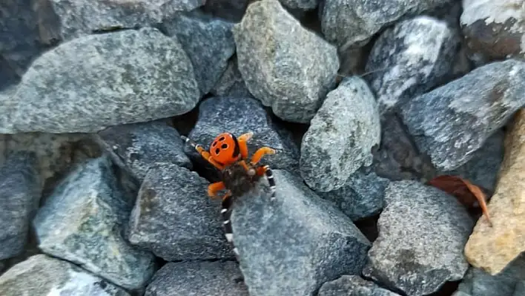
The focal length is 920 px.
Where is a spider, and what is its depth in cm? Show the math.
Location: (234, 170)
Endpoints: (230, 133), (237, 255)
Span in pixels = sqrt((237 - 230)^2 + (255 - 133)^2) = 122 px
Physical span: about 2.7 cm
Distance = focal length * physical span / span in pixels = 920 * 2.7 / 122 = 20.4 cm
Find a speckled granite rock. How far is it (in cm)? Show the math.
Location: (104, 84)
Endpoints: (6, 110), (191, 66)
Span in pixels = sqrt((191 - 6)^2 + (110 - 66)^2) = 190 px
Physical span: about 4.1 cm
Distance = focal length * physical span / span in pixels = 920 * 4.1 / 190 = 19.9 cm
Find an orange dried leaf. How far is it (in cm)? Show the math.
Location: (461, 191)
Endpoints: (436, 176), (488, 209)
Span in pixels = sqrt((488 - 436)^2 + (209 - 176)^2) = 62 px
Physical span: about 1.3 cm
Distance = focal length * physical span / span in pixels = 920 * 1.3 / 62 = 19.3 cm
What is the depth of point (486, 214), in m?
0.194
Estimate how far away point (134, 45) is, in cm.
20.0
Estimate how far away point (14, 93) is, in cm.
20.1
